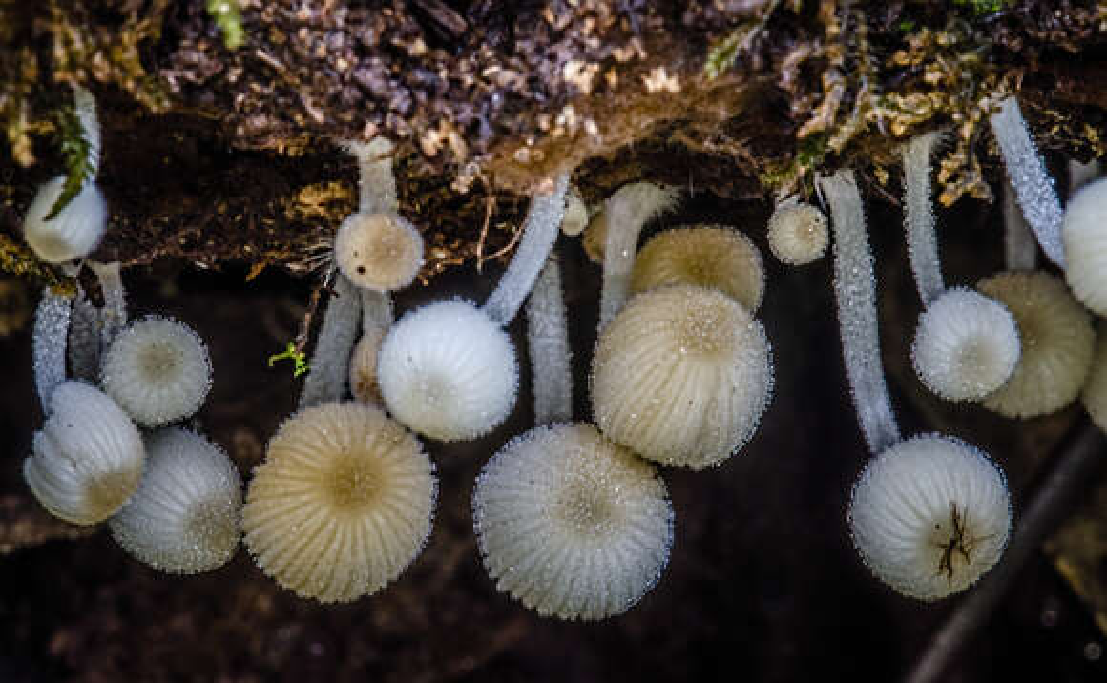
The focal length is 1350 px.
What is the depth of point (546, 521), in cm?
6.0
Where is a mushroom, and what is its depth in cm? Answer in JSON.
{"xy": [338, 502], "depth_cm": 5.9}
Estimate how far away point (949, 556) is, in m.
0.061
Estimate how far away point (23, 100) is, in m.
0.056
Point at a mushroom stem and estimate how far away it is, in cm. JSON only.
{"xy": [857, 311], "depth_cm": 6.6}
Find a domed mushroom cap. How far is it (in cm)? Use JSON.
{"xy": [571, 523], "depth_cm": 6.0}
